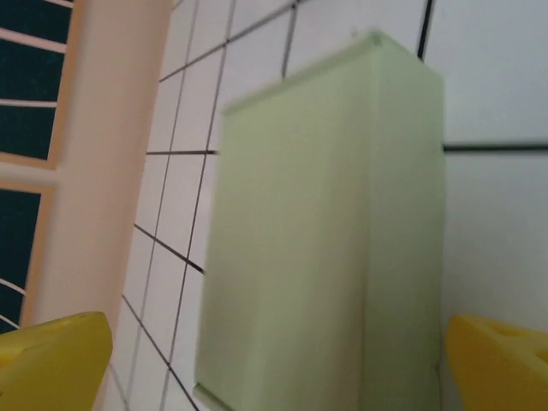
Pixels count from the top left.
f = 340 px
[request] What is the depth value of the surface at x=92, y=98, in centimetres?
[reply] Depth: 44.9 cm.
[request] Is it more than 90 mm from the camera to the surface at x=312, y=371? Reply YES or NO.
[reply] YES.
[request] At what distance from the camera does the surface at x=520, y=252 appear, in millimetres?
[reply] It's 104 mm away.
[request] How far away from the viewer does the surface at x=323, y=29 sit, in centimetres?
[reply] Its depth is about 19.6 cm.
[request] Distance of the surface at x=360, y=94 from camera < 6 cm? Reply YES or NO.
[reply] NO.
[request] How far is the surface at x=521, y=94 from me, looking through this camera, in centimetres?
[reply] Maybe 10.9 cm.
